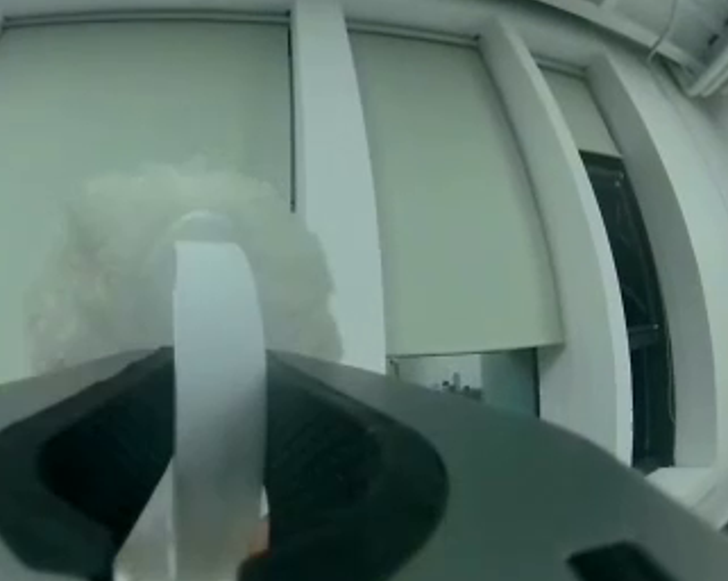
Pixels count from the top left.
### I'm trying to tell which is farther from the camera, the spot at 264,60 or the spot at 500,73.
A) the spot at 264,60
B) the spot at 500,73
B

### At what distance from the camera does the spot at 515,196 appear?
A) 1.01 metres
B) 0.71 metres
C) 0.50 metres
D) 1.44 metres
D

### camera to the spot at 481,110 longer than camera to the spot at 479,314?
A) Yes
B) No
A

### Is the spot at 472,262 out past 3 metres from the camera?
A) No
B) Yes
A

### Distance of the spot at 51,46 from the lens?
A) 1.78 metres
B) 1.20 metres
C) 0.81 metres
C

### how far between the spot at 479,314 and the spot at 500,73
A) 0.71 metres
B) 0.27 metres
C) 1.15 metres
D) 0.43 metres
C

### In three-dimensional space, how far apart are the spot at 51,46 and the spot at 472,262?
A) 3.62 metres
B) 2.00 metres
B

